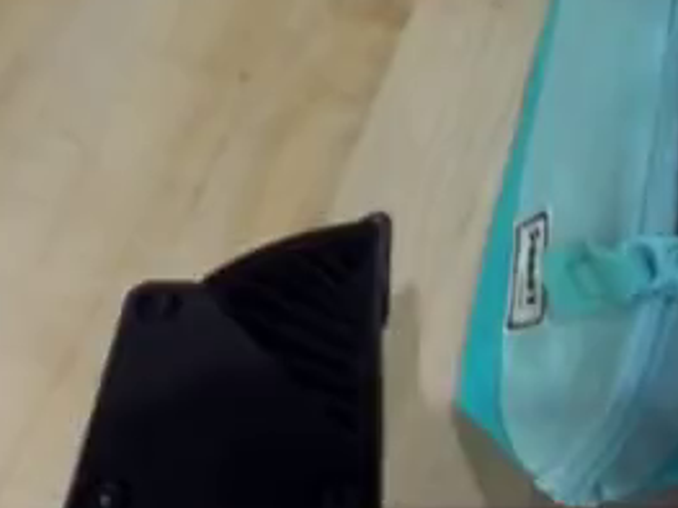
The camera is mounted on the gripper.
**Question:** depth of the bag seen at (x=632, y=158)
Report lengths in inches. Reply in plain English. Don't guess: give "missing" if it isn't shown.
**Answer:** 9 inches, roughly.

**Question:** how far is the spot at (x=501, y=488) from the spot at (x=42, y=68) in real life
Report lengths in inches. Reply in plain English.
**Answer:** The distance is about 9 inches.

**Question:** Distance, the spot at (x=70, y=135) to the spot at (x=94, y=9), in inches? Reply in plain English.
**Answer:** About 2 inches, straight-line.

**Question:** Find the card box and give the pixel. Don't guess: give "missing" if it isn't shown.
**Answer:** missing

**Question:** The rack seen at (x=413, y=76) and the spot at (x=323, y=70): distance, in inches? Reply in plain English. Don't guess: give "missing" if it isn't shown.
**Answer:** missing

